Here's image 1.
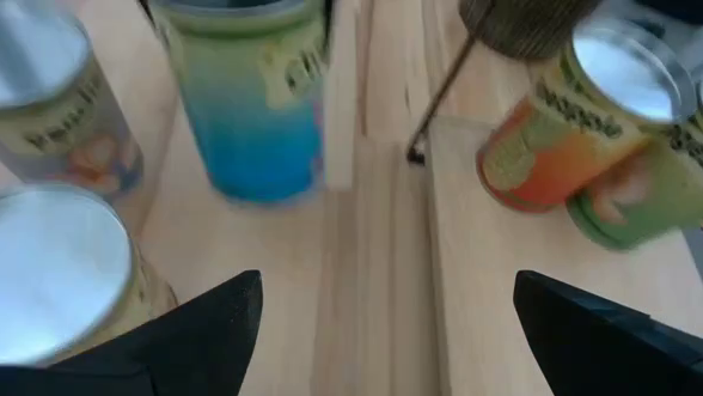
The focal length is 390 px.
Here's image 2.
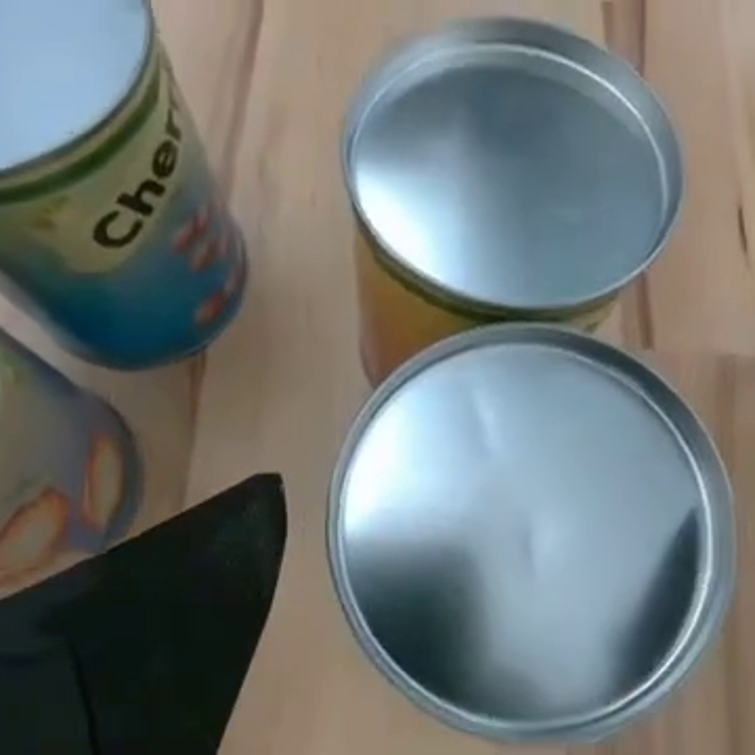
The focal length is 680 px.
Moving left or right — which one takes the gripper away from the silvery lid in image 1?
Left

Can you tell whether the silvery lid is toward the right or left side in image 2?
Right

